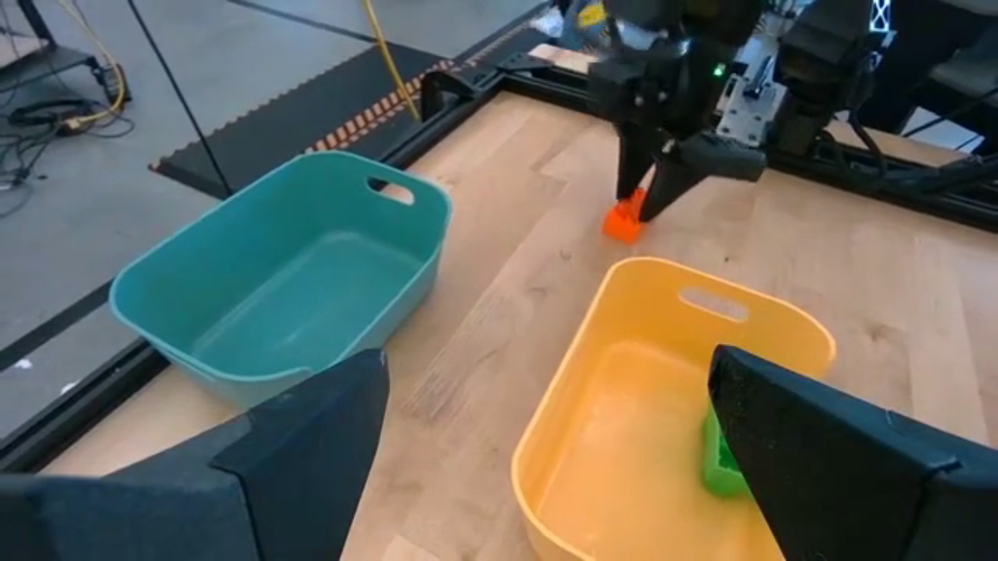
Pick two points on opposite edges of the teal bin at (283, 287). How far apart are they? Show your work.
Physical span ~ 20.9 cm
Edge pixels: (168, 357), (438, 188)
Apparent span = sqrt((438 - 168)**2 + (357 - 188)**2) = 319 px
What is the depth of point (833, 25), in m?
0.477
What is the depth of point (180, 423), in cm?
32.4
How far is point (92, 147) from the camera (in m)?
1.961
